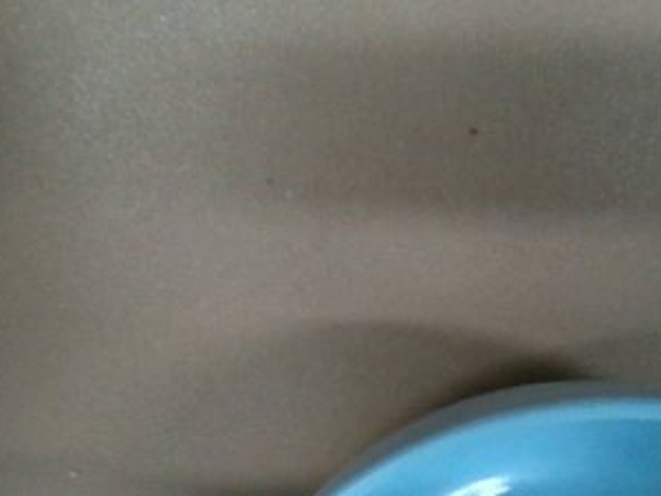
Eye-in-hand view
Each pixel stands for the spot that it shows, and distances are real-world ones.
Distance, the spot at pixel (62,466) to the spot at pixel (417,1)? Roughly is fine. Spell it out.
twelve centimetres
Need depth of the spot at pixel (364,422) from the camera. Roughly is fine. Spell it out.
seventeen centimetres
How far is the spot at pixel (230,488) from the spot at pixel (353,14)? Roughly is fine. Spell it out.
ten centimetres
